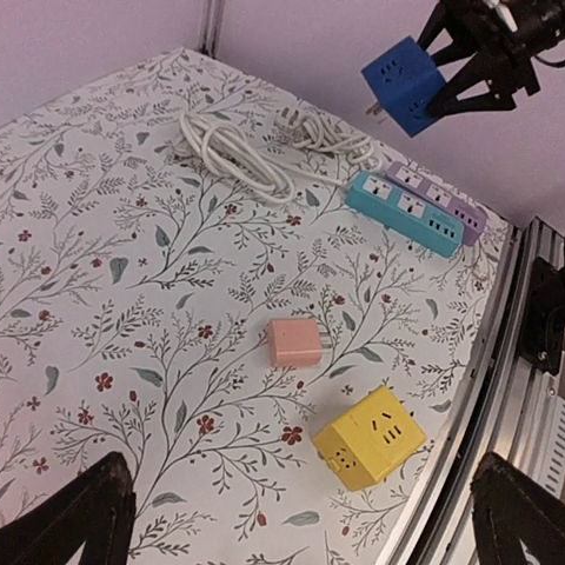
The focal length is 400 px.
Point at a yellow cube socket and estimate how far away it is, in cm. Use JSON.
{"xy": [377, 434], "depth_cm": 28.1}
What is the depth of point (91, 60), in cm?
53.8
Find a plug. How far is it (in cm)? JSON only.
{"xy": [405, 79], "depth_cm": 29.9}
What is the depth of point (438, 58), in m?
0.336
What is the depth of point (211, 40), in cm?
73.2
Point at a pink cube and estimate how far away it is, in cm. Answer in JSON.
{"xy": [293, 336], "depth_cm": 35.2}
